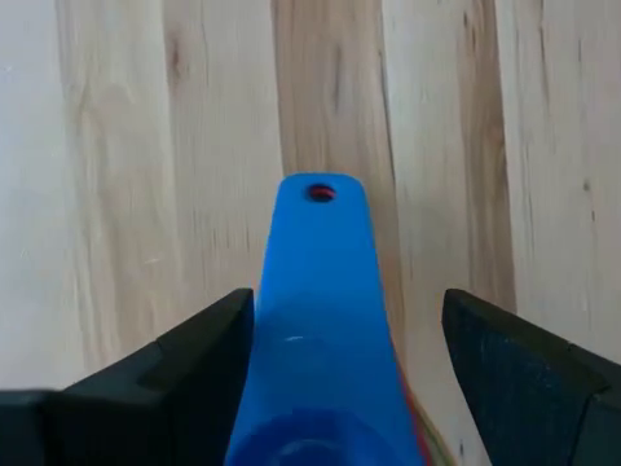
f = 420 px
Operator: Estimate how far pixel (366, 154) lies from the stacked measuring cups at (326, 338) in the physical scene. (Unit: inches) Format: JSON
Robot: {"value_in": 3.5}
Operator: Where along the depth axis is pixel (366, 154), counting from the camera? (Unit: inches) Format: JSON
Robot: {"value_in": 6.6}
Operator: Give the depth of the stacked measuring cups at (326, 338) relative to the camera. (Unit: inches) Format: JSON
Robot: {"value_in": 3.9}
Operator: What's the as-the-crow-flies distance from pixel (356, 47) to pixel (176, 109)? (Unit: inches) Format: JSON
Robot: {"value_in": 3.0}
